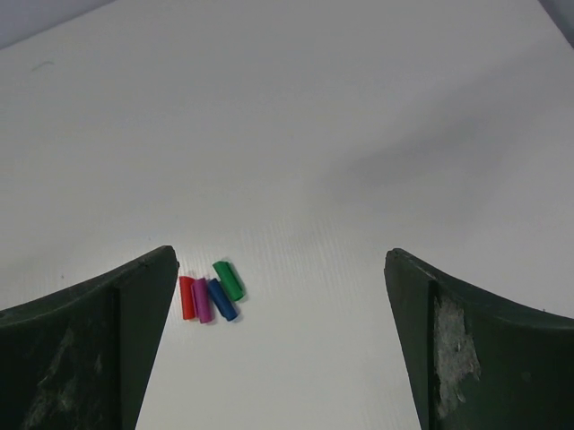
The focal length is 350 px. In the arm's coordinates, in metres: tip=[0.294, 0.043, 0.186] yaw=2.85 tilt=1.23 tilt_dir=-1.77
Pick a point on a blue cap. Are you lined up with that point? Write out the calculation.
Blue cap: at (226, 308)
Spot straight below the gripper: (339, 295)
Error right in the image ≈ -0.102 m
Error up in the image ≈ -0.012 m
Image right, in the arm's axes = (cos(yaw), sin(yaw)) = (cos(2.85), sin(2.85)) = (-0.958, 0.287)
Image up, in the arm's axes = (-sin(yaw), cos(yaw)) = (-0.287, -0.958)
Move = error right × image right + error up × image up = -0.102 × (-0.958, 0.287) + (-0.012) × (-0.287, -0.958) = (0.101, -0.018) m
Goal = tip + move = (0.294, 0.043) + (0.101, -0.018) = (0.395, 0.025) m
Distance to move = √(0.101² + (-0.018)²) = 0.103 m
Lined up (within 0.02 m)? 0.103 ≥ 0.02, so no
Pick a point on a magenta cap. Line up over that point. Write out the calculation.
Magenta cap: at (200, 286)
Spot straight below the gripper: (339, 295)
Error right in the image ≈ -0.129 m
Error up in the image ≈ 0.009 m
Image right, in the arm's axes = (cos(yaw), sin(yaw)) = (cos(2.85), sin(2.85)) = (-0.958, 0.287)
Image up, in the arm's axes = (-sin(yaw), cos(yaw)) = (-0.287, -0.958)
Move = error right × image right + error up × image up = -0.129 × (-0.958, 0.287) + 0.009 × (-0.287, -0.958) = (0.121, -0.046) m
Goal = tip + move = (0.294, 0.043) + (0.121, -0.046) = (0.415, -0.003) m
Distance to move = √(0.121² + (-0.046)²) = 0.129 m
Lined up before the move (within 0.02 m)? 0.129 ≥ 0.02, so no
